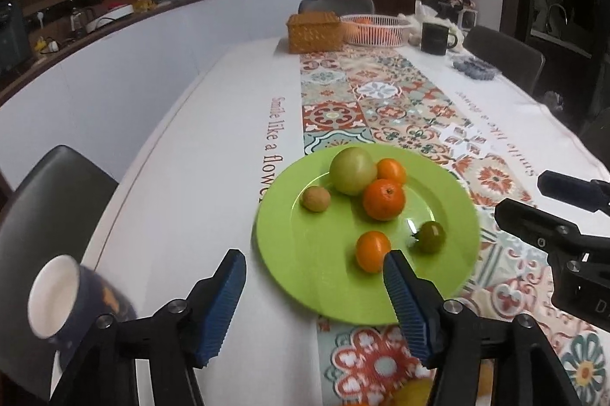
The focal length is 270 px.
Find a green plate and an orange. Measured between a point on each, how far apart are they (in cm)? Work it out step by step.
Green plate: at (306, 248), depth ≈ 24.4 cm
Orange: at (374, 244), depth ≈ 21.1 cm
Offset across the image ≈ 5.7 cm
Depth offset = 24.4 - 21.1 = 3.3 cm
Straight-line distance = √(offset across the image² + depth offset²) = √(5.7² + 3.3²) = 6.6 cm
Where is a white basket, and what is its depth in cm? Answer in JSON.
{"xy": [384, 30], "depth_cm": 69.7}
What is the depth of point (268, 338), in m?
0.19
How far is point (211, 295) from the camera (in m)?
0.09
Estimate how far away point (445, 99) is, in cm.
47.0
